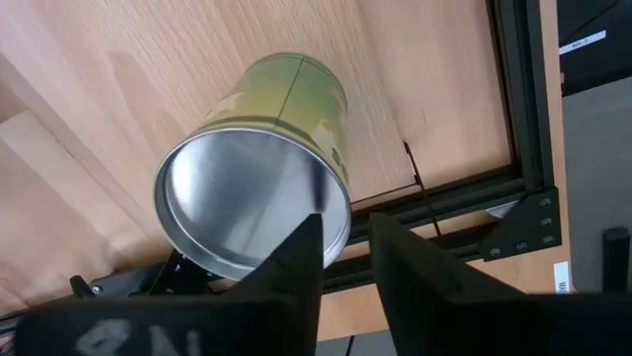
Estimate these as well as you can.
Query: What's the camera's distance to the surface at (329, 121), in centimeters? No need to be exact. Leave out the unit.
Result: 12
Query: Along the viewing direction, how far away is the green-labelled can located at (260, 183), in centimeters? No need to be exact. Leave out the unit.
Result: 12
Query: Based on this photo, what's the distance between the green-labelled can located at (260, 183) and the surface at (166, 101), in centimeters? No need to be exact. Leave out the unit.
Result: 11
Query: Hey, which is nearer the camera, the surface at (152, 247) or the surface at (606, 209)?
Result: surface at (152, 247)
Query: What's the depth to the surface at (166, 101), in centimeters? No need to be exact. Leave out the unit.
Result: 19
